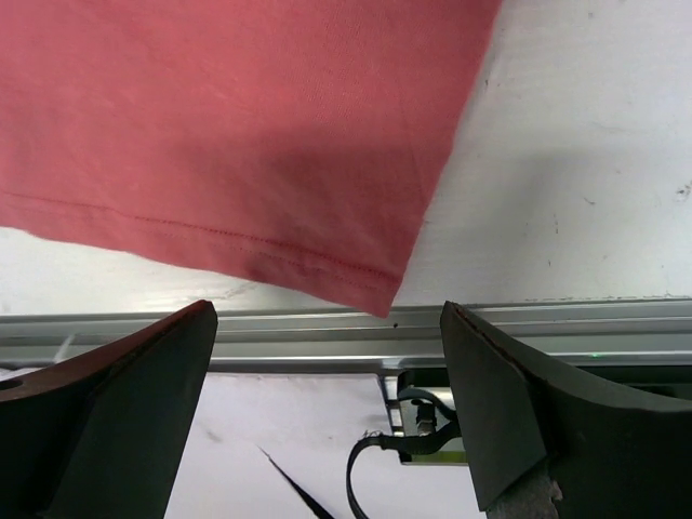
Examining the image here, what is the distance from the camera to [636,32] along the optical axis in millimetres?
105

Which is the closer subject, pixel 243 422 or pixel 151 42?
pixel 151 42

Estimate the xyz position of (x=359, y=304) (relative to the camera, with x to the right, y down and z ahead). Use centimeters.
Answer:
(0.5, 1.6, 17.8)

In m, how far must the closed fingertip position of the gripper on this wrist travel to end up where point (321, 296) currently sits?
0.030

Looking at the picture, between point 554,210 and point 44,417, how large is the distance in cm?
14.7

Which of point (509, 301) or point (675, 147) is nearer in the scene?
point (675, 147)

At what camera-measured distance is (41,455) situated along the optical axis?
0.213 feet

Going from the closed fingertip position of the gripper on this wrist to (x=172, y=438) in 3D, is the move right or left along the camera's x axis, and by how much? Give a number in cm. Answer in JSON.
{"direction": "left", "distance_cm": 4.1}

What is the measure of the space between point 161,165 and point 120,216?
33 millimetres

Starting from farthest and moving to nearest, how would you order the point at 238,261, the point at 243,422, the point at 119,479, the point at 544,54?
the point at 243,422, the point at 238,261, the point at 544,54, the point at 119,479

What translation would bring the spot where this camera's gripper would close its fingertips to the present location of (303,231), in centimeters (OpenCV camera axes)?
(-1.0, -2.9, 0.9)

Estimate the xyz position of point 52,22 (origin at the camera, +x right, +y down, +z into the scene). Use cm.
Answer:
(-8.2, -6.8, 11.7)

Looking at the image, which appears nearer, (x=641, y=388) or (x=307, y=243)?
(x=307, y=243)

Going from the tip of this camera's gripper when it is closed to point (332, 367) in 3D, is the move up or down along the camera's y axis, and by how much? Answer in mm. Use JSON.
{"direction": "down", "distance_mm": 34}

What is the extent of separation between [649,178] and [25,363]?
0.988 ft

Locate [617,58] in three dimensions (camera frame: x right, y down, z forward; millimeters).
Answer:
(71, -54, 110)

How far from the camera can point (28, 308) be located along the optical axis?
0.696 feet

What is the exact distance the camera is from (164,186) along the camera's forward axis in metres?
0.152

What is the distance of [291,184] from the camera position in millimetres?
146

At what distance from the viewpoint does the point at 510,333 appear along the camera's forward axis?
188 millimetres

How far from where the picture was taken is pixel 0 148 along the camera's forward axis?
0.148 m

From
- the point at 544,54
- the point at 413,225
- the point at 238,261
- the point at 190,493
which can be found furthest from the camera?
the point at 190,493

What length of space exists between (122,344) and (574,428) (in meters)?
0.096

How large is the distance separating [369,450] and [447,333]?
169mm

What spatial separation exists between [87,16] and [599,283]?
0.191m

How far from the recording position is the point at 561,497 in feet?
0.234

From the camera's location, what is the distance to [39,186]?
0.158 metres
